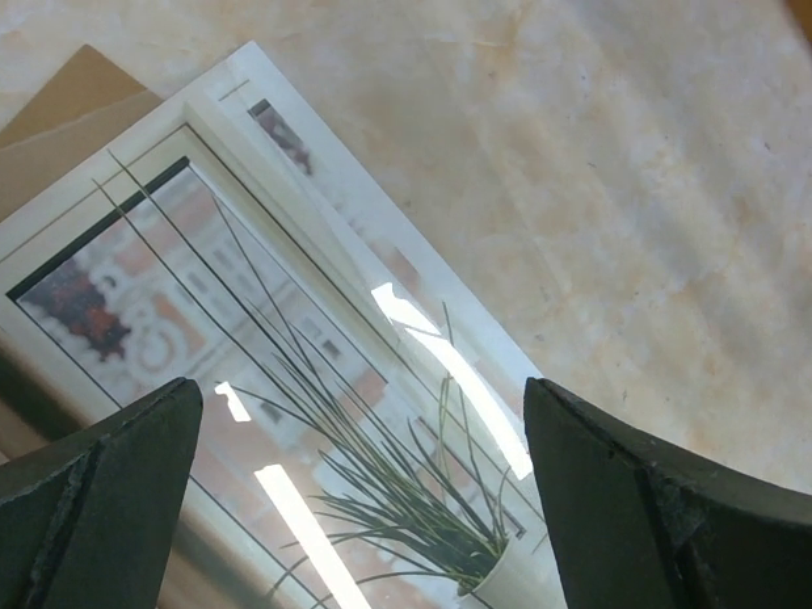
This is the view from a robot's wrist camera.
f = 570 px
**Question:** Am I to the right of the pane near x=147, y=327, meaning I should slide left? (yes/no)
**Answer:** yes

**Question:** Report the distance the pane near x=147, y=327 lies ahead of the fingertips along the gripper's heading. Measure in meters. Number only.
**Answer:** 0.081

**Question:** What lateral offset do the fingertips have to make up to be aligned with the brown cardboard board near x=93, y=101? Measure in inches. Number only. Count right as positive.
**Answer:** -4.9

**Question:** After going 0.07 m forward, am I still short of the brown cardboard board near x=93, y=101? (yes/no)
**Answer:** yes

